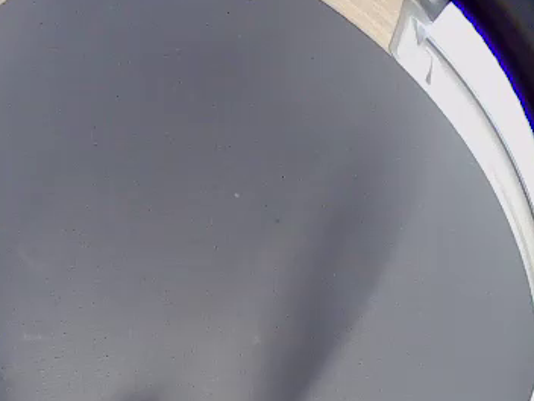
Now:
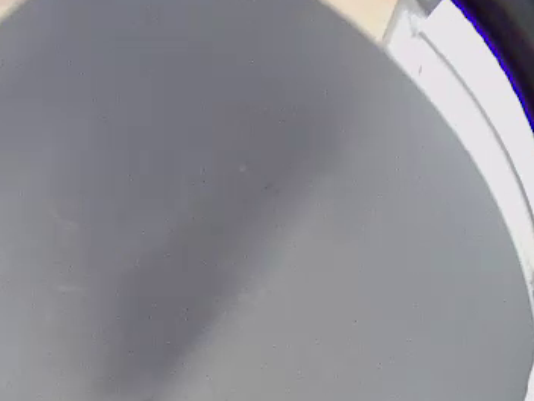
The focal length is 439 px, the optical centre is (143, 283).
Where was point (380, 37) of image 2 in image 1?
[386, 44]
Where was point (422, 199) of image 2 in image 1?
[434, 223]
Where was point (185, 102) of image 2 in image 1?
[176, 119]
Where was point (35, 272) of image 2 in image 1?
[6, 316]
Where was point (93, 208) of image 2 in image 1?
[69, 244]
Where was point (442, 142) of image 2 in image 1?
[452, 158]
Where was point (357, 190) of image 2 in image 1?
[367, 217]
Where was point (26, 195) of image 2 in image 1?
out of view
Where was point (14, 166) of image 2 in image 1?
out of view
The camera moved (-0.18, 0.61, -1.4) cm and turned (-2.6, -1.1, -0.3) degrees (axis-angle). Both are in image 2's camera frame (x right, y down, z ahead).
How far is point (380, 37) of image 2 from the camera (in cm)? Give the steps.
In image 1: (386, 44)
Lens distortion: too large to triangulate
Estimated depth ≈ 11.9 cm
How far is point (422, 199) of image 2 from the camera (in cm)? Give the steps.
In image 1: (434, 223)
Lens distortion: too large to triangulate
Estimated depth ≈ 11.6 cm
